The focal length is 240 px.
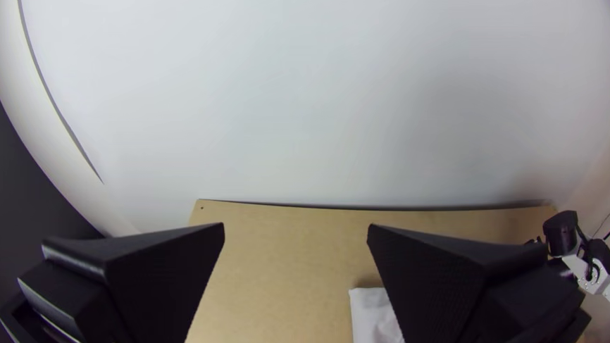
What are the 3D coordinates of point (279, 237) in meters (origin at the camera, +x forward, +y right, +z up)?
(0.531, -0.055, -0.147)

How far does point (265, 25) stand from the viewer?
11.56 inches

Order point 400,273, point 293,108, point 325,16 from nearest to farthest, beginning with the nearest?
point 400,273 → point 325,16 → point 293,108

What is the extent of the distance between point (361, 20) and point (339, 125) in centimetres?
18.8

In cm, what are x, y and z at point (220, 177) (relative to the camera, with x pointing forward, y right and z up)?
(54.1, -19.4, -1.4)

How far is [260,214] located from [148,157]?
0.314 metres

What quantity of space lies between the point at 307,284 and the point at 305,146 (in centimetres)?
27.6

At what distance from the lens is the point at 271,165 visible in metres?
0.503

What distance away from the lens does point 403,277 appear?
0.251 ft

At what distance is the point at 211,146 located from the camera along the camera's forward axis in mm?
473

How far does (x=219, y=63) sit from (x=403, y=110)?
0.314 meters

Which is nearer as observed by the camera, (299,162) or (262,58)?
(262,58)

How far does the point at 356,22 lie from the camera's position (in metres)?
0.285

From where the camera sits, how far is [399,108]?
15.27 inches

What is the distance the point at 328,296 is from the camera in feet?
1.432

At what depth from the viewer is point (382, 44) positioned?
0.307 metres

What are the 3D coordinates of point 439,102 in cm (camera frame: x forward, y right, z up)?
(36.9, 23.6, 12.0)

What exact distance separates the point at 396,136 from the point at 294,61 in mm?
233

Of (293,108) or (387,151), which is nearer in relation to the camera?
(293,108)

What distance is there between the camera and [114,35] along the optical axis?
27.8 centimetres

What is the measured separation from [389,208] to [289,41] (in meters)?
0.473

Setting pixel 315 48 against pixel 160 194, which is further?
pixel 160 194

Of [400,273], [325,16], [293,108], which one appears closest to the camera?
[400,273]
